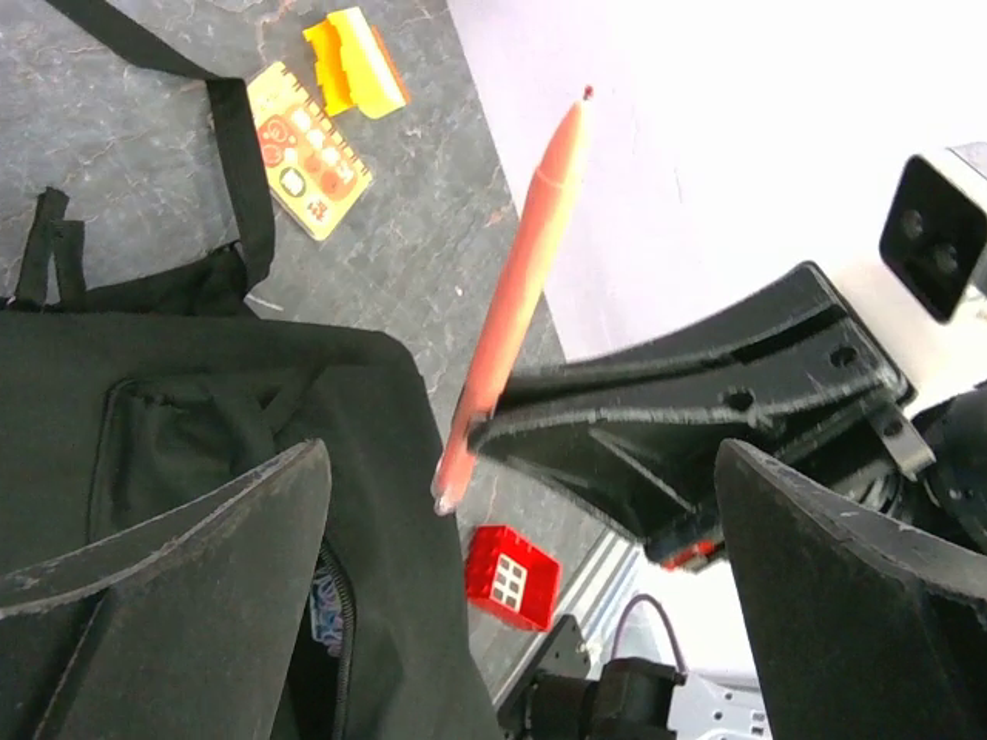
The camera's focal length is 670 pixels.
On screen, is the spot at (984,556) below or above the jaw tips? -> The spot at (984,556) appears below the jaw tips in the image.
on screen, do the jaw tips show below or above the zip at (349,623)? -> In the photo, the jaw tips are above the zip at (349,623).
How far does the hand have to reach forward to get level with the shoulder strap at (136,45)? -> Roughly 322 millimetres.
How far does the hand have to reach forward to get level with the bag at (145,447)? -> Roughly 60 millimetres.
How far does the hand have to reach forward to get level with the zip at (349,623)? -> Roughly 15 millimetres.
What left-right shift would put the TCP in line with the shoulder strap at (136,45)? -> Close to 231 millimetres left.
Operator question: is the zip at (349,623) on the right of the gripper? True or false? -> False
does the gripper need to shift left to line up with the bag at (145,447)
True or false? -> True
